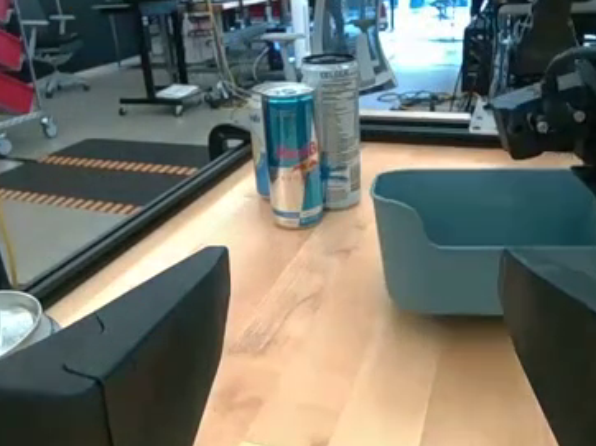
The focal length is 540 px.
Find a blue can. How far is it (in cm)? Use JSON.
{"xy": [287, 97], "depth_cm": 52.5}
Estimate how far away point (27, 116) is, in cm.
368.3
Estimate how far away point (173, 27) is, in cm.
398.7
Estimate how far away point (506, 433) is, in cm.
30.8
